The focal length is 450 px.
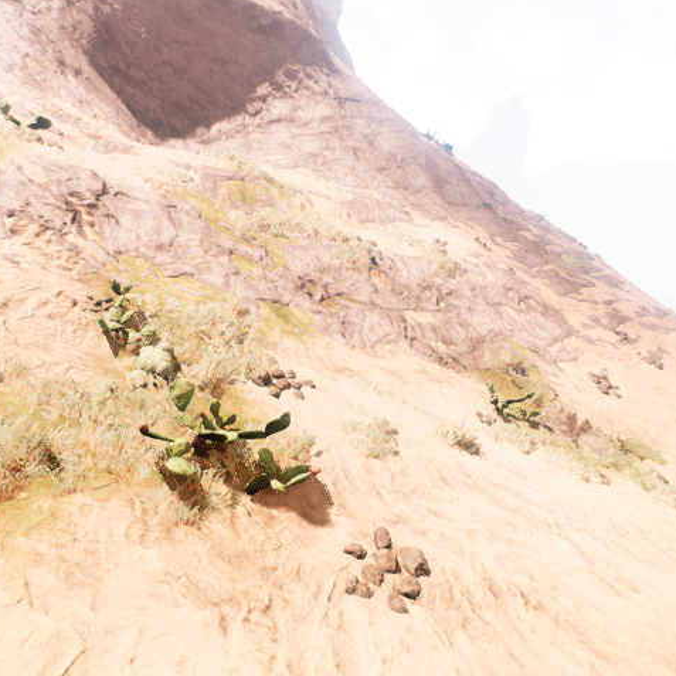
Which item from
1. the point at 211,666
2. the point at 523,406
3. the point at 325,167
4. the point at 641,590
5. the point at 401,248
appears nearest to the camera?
the point at 211,666

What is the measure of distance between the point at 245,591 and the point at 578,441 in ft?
20.4

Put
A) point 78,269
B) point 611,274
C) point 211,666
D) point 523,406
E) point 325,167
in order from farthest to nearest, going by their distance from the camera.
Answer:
point 611,274
point 325,167
point 523,406
point 78,269
point 211,666

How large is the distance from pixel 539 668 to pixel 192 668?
198 cm

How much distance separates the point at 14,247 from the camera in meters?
5.28

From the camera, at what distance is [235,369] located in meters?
4.95

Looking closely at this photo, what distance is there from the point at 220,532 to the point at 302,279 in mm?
5621

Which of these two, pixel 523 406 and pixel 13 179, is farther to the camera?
pixel 523 406

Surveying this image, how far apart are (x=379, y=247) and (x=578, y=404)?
16.8ft

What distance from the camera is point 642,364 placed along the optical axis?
38.0ft

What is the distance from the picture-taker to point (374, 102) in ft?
56.7

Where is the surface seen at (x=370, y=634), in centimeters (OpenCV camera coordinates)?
(17, 161, 253)

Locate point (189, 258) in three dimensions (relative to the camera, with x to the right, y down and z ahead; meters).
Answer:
(-2.27, -1.22, 6.77)

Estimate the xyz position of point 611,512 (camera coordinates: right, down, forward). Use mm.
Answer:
(3051, 1938, 5245)

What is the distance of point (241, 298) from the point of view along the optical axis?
6.89 meters

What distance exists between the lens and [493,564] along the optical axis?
11.6ft

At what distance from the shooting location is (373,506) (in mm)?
3770

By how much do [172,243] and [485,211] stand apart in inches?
518

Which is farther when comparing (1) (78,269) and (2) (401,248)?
(2) (401,248)

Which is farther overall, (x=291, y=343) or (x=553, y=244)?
(x=553, y=244)

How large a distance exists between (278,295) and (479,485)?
422cm

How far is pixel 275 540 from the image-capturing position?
2.97 metres

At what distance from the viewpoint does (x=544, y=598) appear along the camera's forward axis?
3375mm
